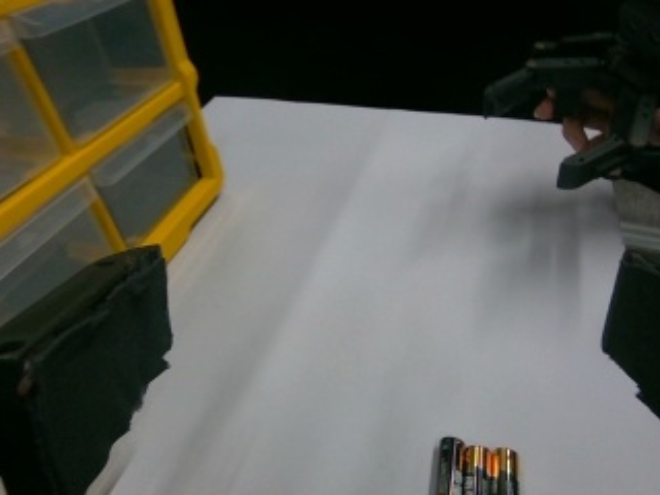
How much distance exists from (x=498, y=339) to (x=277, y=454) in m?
0.165

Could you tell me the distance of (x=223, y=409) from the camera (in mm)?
283

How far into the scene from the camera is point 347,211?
16.76 inches

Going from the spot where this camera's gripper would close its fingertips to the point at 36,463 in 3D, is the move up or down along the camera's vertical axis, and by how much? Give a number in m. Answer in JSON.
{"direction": "down", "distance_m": 0.020}

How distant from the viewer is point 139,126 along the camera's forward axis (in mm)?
340

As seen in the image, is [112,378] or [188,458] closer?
[112,378]

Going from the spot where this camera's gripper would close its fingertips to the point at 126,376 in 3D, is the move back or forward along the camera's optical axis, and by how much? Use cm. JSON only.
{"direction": "back", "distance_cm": 3.8}

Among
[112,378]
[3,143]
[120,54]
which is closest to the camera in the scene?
[112,378]

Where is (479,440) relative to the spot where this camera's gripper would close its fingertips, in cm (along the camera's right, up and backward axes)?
(7.4, -10.5, -14.4)

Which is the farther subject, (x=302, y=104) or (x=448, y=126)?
(x=302, y=104)

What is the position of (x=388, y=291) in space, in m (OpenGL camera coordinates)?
(0.046, -0.034, -0.348)

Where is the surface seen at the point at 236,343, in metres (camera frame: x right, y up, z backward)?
(-0.066, -0.068, -0.321)

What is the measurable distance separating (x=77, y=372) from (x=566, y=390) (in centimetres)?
29.0

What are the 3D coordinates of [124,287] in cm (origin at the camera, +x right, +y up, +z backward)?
(-3.4, -0.7, -7.5)

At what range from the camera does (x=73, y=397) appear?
2.46 inches

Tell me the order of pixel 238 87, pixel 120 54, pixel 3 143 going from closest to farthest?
1. pixel 3 143
2. pixel 120 54
3. pixel 238 87

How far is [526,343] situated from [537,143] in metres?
0.288

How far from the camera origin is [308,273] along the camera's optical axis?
1.209 feet

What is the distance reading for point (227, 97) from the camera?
0.626 metres

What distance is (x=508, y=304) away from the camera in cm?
33.1

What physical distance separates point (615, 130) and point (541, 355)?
0.510ft

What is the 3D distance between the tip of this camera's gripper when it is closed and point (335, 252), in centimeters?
27.2

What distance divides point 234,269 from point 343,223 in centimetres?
10.7

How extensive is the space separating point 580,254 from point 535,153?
0.164 metres

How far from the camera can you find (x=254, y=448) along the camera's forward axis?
0.863 ft

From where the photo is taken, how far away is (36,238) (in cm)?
27.0

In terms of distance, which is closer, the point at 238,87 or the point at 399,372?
the point at 399,372
